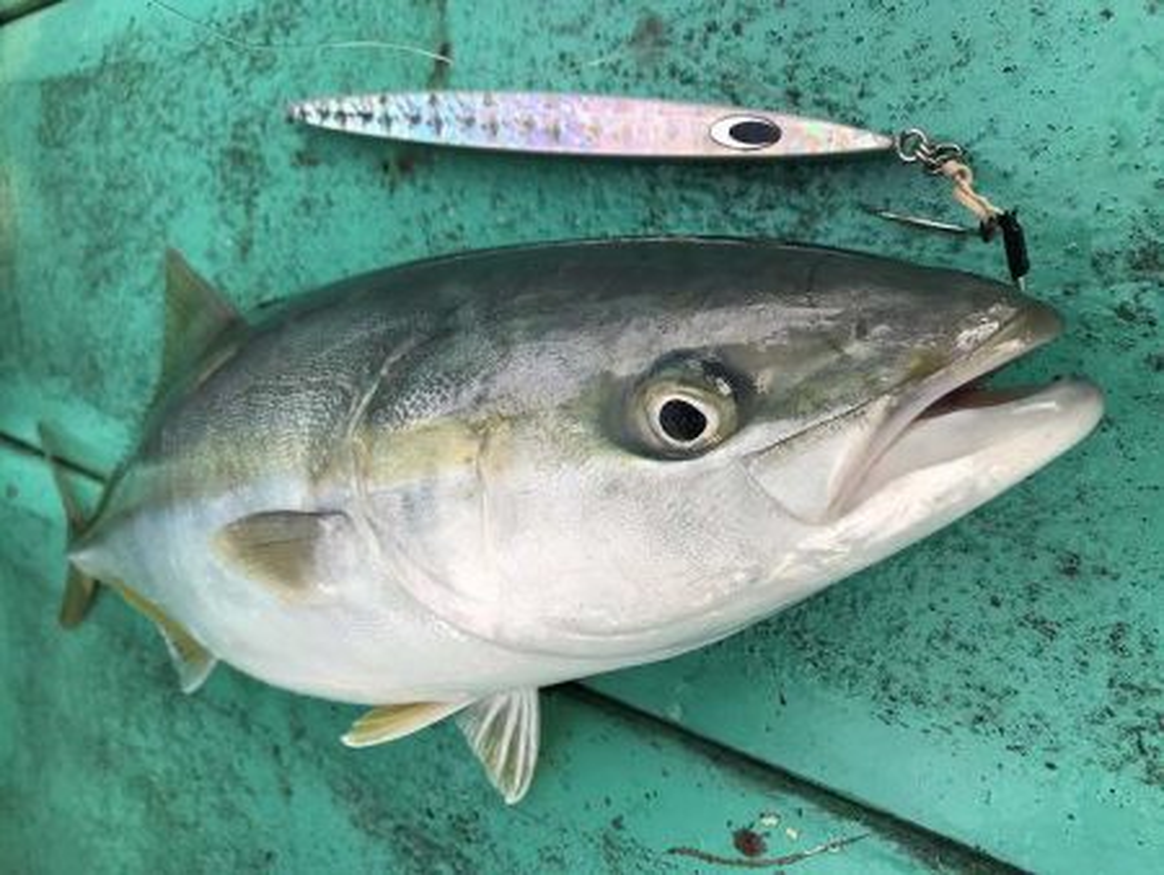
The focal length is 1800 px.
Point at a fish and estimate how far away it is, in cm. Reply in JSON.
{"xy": [552, 464], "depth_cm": 65.4}
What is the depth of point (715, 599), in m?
0.649
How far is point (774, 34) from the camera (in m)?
0.802
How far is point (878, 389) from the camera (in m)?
0.613
